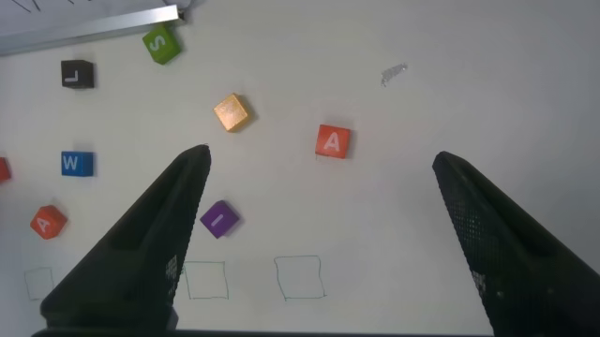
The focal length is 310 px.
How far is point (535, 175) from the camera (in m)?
0.286
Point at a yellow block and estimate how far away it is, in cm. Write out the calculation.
Pixel: (232, 113)
Edge pixels: (223, 100), (239, 125)
Apparent span = sqrt((239 - 223)^2 + (125 - 100)^2) = 30 px
Actual span ≈ 3.1 cm
Depth = focal length * actual span / apparent span = 310 * 3.1 / 30 = 32.0 cm
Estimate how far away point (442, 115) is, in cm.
29.7
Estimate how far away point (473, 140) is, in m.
0.294
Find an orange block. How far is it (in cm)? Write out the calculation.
Pixel: (334, 136)
Edge pixels: (318, 138), (348, 144)
Apparent span = sqrt((348 - 318)^2 + (144 - 138)^2) = 31 px
Actual span ≈ 3.0 cm
Depth = focal length * actual span / apparent span = 310 * 3.0 / 31 = 30.0 cm
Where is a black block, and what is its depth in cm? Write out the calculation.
Pixel: (76, 68)
Edge pixels: (77, 60), (77, 88)
Apparent span = 88 - 60 = 28 px
Actual span ≈ 3.2 cm
Depth = focal length * actual span / apparent span = 310 * 3.2 / 28 = 35.4 cm
